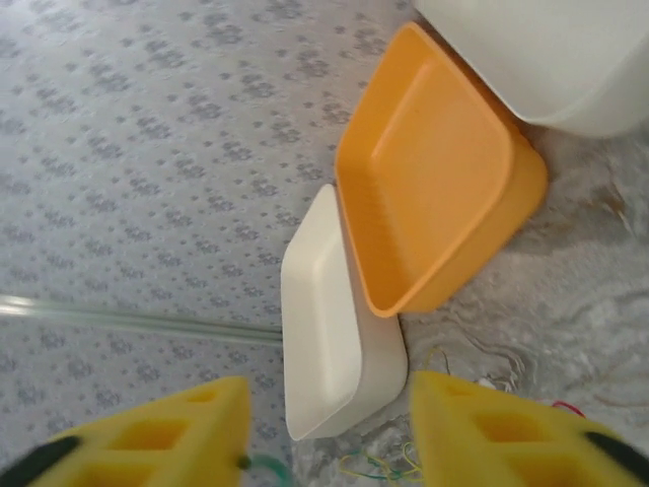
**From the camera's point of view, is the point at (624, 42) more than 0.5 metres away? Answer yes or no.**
No.

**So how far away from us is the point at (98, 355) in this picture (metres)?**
Somewhere near 0.828 metres.

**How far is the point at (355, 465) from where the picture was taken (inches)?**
Approximately 22.1 inches.

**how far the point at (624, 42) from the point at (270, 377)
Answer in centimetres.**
I get 88.3 centimetres.

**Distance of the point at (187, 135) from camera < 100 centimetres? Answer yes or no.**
Yes.

